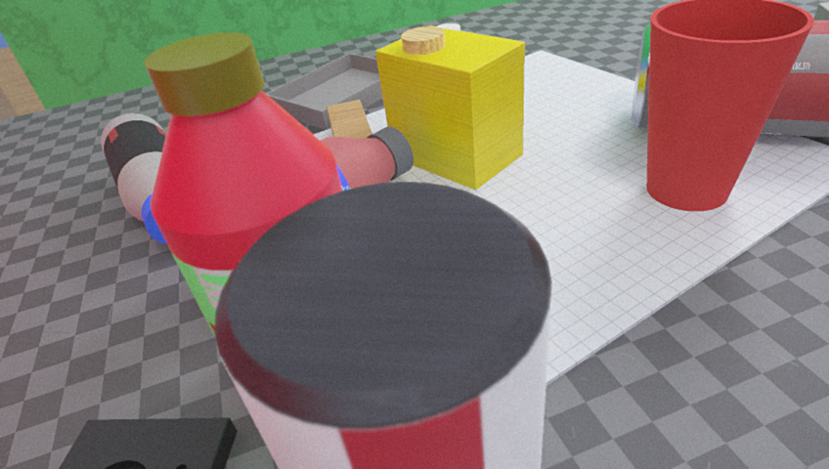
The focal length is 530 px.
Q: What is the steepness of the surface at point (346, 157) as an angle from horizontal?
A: About 35 degrees
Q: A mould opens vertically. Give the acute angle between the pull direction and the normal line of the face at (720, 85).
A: About 83 degrees
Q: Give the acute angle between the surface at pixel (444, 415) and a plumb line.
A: About 2 degrees
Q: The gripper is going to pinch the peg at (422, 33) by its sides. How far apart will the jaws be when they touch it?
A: About 25 mm
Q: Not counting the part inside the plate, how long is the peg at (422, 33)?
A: About 8 mm
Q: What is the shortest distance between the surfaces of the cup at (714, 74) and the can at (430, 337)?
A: About 155 mm
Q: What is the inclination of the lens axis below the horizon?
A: About 38 degrees
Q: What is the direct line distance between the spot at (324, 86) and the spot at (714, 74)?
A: About 339 mm
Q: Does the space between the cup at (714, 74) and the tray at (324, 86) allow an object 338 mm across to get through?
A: No
